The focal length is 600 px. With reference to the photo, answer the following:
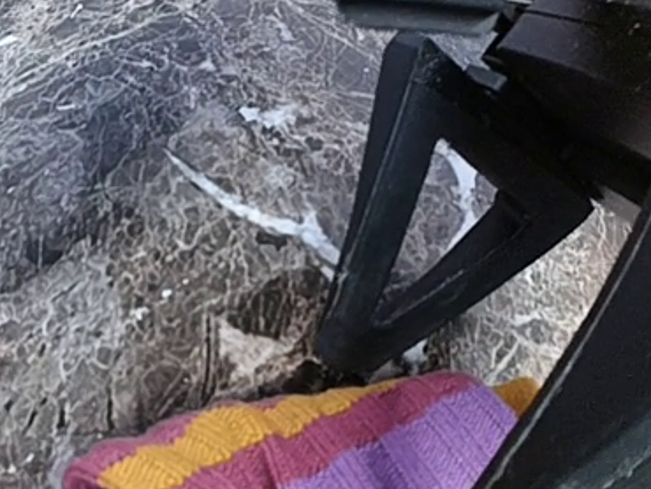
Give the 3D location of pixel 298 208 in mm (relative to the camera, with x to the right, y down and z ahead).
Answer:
(-8, -10, 173)

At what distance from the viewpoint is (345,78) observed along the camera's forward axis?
0.209 metres

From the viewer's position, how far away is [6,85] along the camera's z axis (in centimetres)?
16.7

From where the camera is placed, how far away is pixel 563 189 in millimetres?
107

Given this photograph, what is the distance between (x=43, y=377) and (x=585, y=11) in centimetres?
13.1

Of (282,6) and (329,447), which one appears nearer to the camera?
(329,447)

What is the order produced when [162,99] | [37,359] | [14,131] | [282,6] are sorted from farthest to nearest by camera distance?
1. [282,6]
2. [162,99]
3. [14,131]
4. [37,359]

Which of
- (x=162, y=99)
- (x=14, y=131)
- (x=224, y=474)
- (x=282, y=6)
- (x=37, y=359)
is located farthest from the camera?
(x=282, y=6)

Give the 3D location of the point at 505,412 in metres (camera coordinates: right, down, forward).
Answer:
(0.039, 0.035, 0.121)

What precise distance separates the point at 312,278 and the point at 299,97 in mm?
69

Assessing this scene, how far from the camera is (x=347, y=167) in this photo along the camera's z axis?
187 mm

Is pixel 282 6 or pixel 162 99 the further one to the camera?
pixel 282 6

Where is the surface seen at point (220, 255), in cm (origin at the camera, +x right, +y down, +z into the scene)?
(-2.8, 0.3, 15.7)

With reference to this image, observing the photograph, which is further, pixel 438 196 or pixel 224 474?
pixel 438 196

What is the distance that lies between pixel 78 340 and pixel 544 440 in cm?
10.8

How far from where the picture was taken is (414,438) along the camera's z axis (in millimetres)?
114

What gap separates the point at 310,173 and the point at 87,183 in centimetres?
6.6

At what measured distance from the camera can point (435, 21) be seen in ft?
0.199

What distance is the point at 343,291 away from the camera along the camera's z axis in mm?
131

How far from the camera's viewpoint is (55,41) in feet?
0.600

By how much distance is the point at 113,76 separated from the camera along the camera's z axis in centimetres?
18.1

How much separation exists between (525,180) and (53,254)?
11.3cm

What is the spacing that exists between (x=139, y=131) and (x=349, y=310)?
0.283 feet
